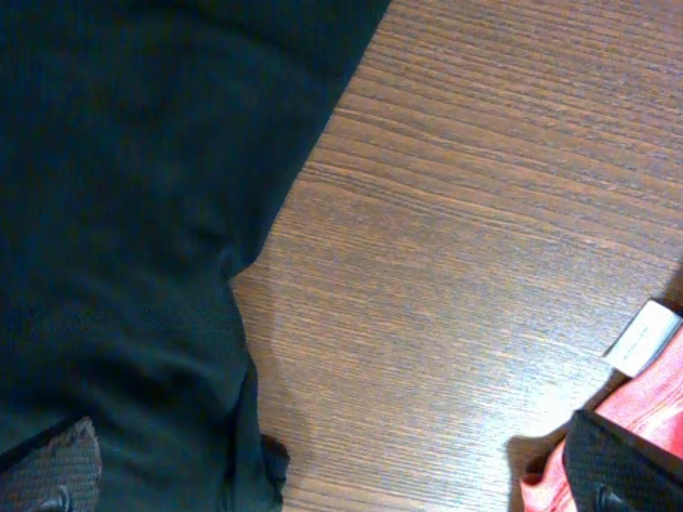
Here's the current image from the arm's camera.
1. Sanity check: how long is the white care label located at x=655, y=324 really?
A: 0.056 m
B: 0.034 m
B
